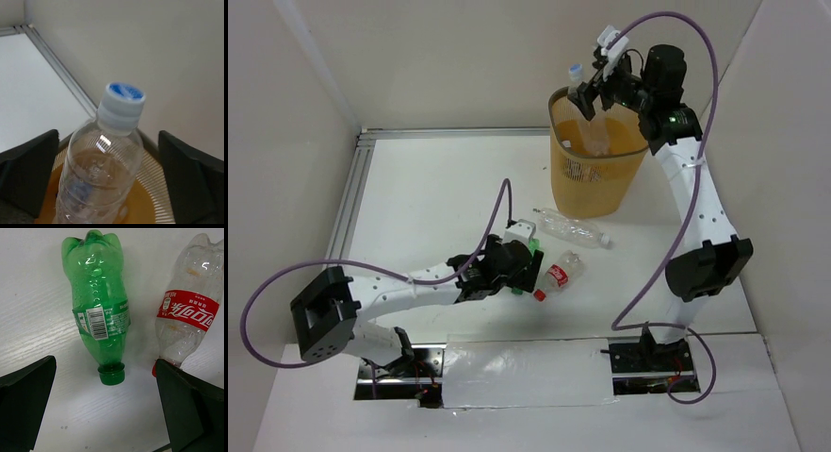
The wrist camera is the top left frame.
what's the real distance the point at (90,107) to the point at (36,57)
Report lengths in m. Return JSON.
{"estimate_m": 0.294}

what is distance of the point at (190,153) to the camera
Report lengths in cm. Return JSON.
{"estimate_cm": 9.3}

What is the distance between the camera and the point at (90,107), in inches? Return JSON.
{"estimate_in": 27.5}

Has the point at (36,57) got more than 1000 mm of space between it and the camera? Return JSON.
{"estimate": false}

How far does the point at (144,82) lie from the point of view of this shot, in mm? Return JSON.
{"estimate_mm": 499}

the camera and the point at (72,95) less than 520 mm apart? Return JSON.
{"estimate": false}

